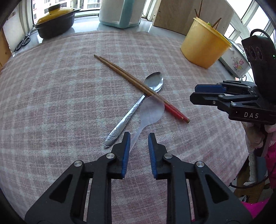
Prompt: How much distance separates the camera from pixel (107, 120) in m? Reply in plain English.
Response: From where the picture was taken, pixel (107, 120) is about 0.149 m away.

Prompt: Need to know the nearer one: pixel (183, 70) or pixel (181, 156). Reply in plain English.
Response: Measured from the camera, the closer of pixel (183, 70) and pixel (181, 156) is pixel (181, 156).

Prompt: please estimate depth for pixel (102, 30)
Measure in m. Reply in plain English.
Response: From the lens, pixel (102, 30) is about 0.262 m away.

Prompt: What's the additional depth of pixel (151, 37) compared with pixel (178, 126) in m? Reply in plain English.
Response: Relative to the camera, pixel (151, 37) is deeper than pixel (178, 126) by 0.126 m.

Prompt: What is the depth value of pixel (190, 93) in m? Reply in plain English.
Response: Relative to the camera, pixel (190, 93) sits at a depth of 0.220 m.

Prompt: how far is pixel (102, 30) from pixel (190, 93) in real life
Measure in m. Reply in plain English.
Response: The direct distance between pixel (190, 93) and pixel (102, 30) works out to 0.325 m.

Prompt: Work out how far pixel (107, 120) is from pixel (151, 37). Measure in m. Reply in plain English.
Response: A string stretched from pixel (107, 120) to pixel (151, 37) would measure 0.312 m.

